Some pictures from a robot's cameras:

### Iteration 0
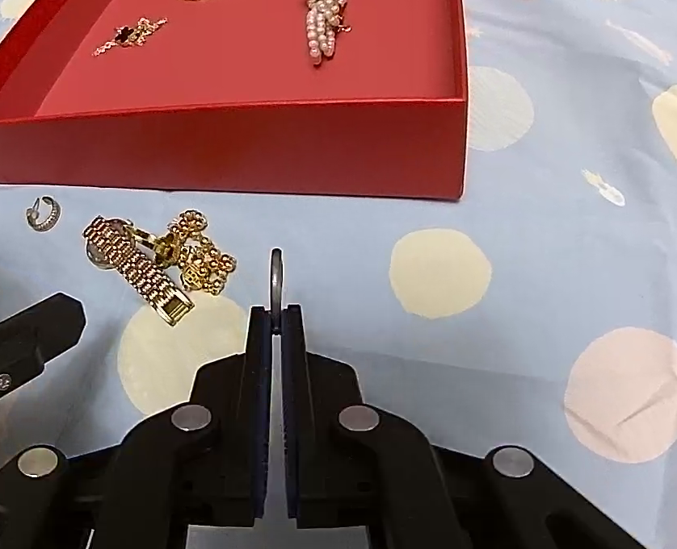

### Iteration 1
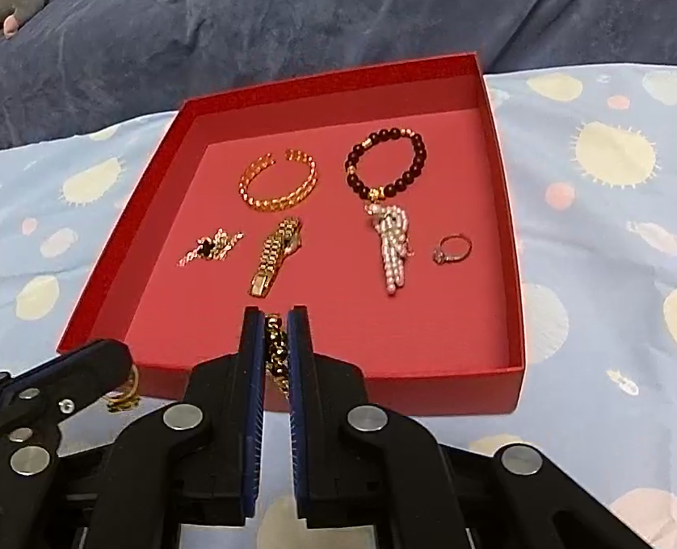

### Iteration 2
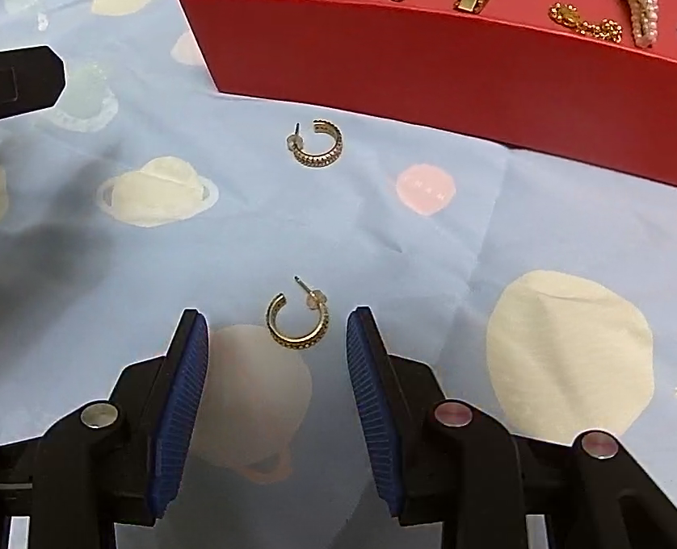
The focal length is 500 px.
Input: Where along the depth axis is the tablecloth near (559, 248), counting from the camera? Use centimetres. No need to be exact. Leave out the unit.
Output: 14
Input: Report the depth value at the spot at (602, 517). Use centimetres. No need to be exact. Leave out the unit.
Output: 6
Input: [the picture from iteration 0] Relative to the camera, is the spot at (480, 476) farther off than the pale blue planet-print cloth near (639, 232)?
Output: no
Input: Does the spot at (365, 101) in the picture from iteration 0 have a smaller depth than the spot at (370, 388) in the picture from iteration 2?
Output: no
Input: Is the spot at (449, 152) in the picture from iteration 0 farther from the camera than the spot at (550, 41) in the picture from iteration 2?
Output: yes
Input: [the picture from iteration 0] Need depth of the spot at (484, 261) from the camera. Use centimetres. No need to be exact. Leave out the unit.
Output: 17
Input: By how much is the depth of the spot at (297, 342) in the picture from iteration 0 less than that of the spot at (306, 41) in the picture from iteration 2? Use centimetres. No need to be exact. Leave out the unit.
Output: 4
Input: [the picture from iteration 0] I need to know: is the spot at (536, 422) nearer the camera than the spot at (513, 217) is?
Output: yes
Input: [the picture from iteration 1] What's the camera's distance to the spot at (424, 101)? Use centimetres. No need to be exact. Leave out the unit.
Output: 36
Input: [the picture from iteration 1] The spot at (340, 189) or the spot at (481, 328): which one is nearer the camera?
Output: spot at (481, 328)
